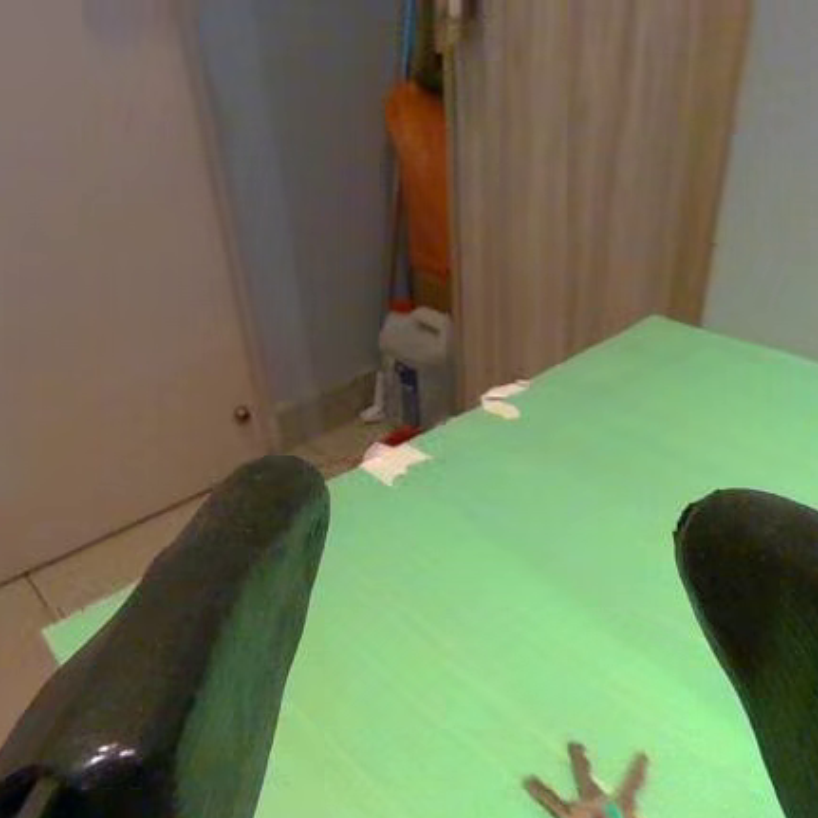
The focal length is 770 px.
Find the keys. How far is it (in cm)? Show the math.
Location: (593, 811)
Edge pixels: (532, 796), (637, 811)
Apparent size = √((637 − 532)² + (811 − 796)²) = 106 px
True size ≈ 4.4 cm
Distance from the camera = focal length × true size / apparent size = 770 × 4.4 / 106 = 32.0 cm
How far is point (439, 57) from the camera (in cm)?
105.6
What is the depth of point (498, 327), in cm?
108.7
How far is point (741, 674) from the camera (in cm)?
8.8
